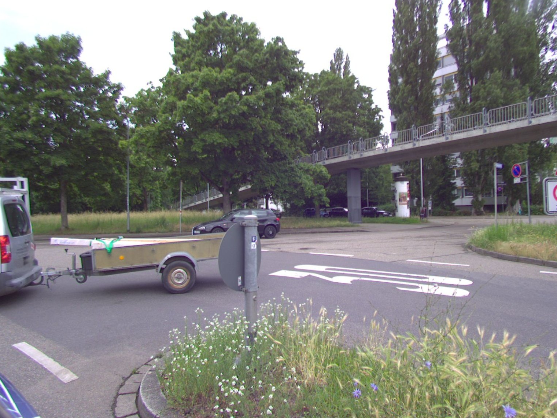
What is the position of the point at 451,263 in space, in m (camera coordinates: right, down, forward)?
(4.47, 1.35, 9.28)

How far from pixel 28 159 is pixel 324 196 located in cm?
1834

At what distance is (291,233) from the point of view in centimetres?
2272

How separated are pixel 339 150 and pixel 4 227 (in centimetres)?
3156

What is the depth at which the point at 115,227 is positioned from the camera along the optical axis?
26349mm

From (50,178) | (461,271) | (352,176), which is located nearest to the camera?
(461,271)

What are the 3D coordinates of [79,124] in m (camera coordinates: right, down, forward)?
(-14.52, -5.99, 27.30)

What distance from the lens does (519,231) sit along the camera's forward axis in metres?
12.7

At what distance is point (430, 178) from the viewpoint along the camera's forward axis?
150ft

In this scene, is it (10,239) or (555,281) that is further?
(555,281)

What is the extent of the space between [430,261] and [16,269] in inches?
344

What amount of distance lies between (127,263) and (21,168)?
762 inches

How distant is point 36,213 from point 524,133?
72.2 ft

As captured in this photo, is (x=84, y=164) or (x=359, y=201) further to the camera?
(x=359, y=201)

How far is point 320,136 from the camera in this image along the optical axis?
4025 centimetres

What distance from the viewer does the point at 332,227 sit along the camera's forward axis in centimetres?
2555

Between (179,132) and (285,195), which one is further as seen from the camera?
(285,195)

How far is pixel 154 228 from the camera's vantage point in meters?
25.8

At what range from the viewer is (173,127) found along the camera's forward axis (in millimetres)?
19325

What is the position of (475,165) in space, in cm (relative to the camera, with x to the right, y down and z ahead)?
(2116, -454, 3841)

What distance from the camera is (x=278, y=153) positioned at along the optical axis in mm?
25508

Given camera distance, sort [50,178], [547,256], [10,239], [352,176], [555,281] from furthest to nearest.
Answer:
[352,176], [50,178], [547,256], [555,281], [10,239]

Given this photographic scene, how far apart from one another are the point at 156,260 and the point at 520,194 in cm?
4897
